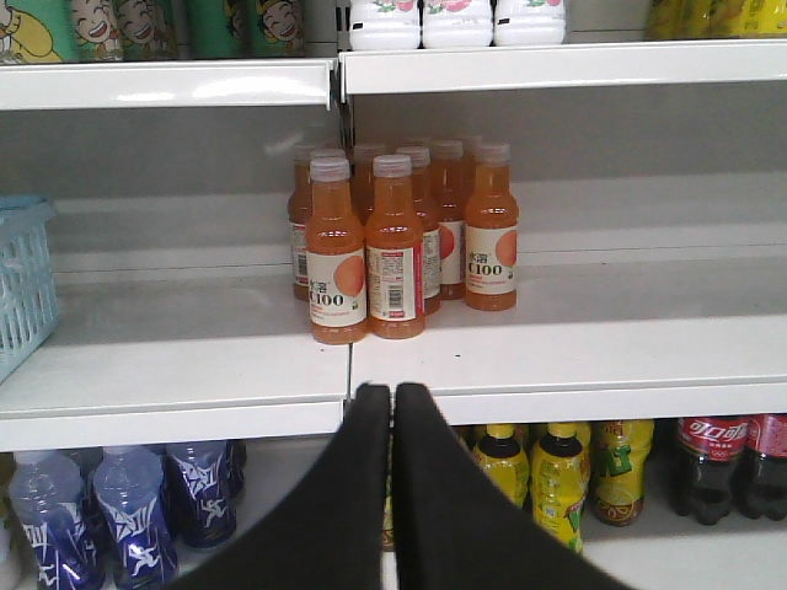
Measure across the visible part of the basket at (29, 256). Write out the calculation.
Physical size ≈ 17.5 cm
Opposite edges: (29, 196), (29, 355)
Size in the image = 355 − 196 = 159 px
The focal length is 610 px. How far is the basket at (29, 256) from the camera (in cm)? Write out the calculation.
Distance from the camera = focal length × physical size ÷ size in the image = 610 × 17.5 ÷ 159 = 67.1 cm
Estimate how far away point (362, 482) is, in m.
0.080
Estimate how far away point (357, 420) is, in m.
0.098
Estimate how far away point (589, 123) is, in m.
0.829
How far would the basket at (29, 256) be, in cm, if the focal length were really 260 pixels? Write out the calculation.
Distance from the camera = focal length × physical size ÷ size in the image = 260 × 17.5 ÷ 159 = 28.6 cm
